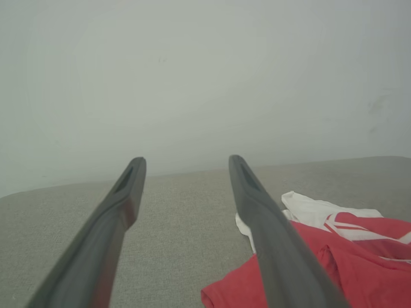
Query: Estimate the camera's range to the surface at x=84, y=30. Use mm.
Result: 484 mm
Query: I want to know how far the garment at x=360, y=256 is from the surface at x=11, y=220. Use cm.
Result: 51.1 cm
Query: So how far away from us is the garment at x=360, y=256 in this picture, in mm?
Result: 218 mm
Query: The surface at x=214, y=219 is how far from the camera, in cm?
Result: 33.8 cm
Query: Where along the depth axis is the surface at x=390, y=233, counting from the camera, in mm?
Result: 233 mm
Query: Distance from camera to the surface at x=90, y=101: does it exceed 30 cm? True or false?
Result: True
